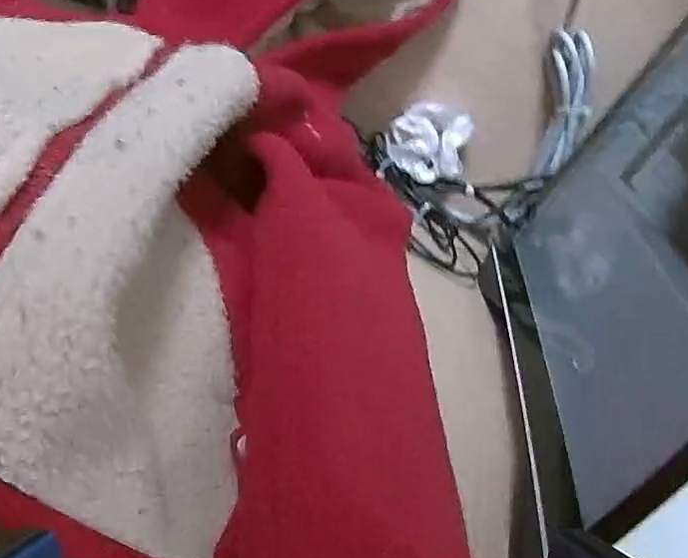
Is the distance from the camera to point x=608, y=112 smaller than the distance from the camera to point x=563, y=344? no
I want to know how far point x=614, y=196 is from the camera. about 47.8 centimetres
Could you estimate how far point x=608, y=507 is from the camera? about 30.2 centimetres
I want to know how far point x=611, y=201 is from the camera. about 48.0 centimetres
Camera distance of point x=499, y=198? about 62.7 centimetres
